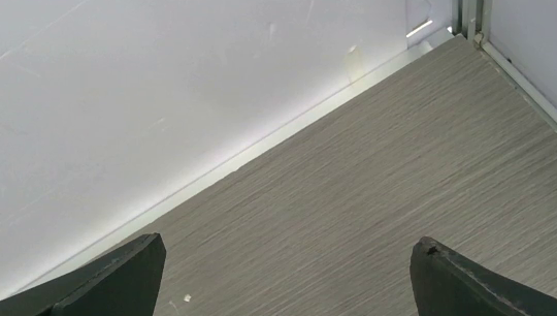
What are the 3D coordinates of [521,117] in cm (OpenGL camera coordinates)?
(23.2, 3.9, -42.1)

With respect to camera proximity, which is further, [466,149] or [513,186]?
[466,149]

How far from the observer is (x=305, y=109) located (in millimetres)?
510

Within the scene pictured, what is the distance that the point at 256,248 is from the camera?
45.7 centimetres

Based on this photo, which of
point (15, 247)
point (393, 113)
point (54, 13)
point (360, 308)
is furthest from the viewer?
point (15, 247)

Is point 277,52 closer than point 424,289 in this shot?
No

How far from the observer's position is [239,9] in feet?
1.281

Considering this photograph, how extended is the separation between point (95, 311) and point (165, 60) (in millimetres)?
325

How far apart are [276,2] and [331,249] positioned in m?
0.231

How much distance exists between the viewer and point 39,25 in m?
0.333

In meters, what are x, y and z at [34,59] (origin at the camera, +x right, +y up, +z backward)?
(-0.185, 0.074, -0.349)

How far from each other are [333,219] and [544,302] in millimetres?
357

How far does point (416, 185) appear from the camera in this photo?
42.7 cm

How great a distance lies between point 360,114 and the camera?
484 mm

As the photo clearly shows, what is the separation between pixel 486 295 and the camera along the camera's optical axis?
90mm

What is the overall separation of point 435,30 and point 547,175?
0.665 ft

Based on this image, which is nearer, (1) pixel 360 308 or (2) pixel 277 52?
(1) pixel 360 308

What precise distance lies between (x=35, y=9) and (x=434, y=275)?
32.3cm

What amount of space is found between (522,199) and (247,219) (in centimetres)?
26.7

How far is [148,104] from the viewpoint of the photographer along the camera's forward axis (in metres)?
0.426

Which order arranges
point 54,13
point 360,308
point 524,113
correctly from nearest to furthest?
point 54,13, point 360,308, point 524,113

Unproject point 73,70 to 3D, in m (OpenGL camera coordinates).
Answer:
(-0.165, 0.070, -0.370)

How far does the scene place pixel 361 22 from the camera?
1.497ft
